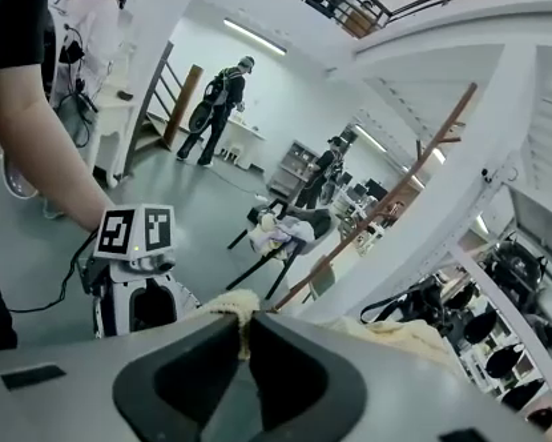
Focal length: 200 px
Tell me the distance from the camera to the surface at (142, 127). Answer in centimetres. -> 227 cm
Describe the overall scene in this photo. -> A tilted wide-angle view shows a bright indoor workspace with white walls and a grey-green floor. Two people in dark clothes stand in the background, and an arm reaches in at the left beside a device with black-and-white square markers. A reddish-brown pole with short pegs rises on the right, and pale yellow cloth lies near the dark gripper jaws at the bottom.
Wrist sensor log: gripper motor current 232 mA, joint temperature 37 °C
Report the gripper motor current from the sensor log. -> The gripper motor current is 232 mA.
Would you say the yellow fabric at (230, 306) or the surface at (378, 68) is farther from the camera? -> The surface at (378, 68)
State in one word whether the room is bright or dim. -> Bright
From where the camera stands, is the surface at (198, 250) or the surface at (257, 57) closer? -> The surface at (198, 250)
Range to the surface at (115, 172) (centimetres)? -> 140 cm
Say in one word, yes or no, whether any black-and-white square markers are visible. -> Yes
